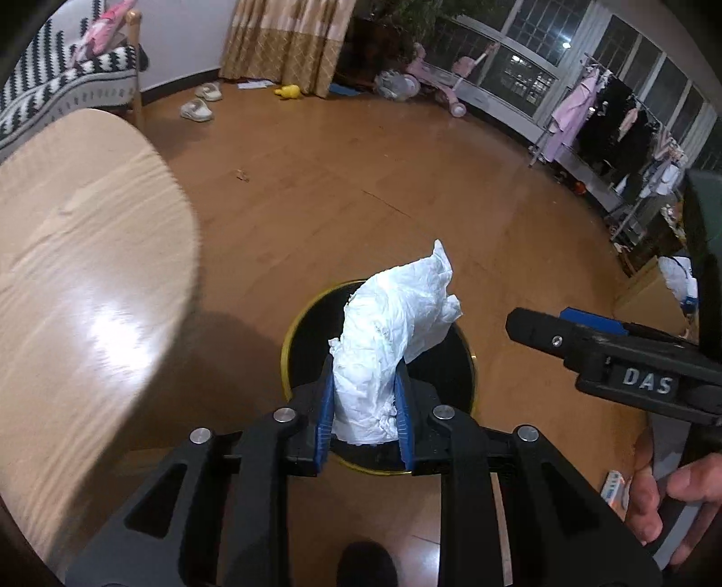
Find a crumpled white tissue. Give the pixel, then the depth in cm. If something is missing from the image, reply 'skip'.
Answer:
(397, 334), 11 centimetres
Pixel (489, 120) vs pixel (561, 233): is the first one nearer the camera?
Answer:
no
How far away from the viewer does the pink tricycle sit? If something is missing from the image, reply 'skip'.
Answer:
It's roughly 191 centimetres from the lens.
